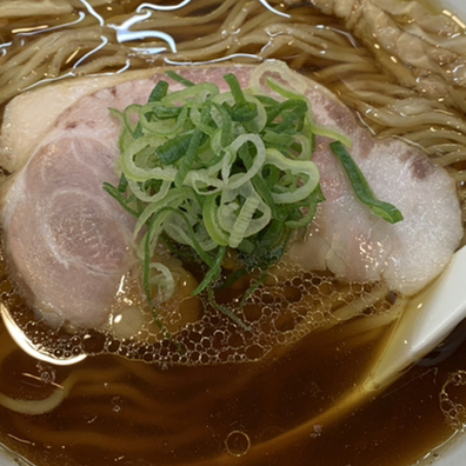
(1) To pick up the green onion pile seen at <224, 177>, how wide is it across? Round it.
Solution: around 5 cm
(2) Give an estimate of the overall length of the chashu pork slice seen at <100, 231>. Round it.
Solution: around 11 cm
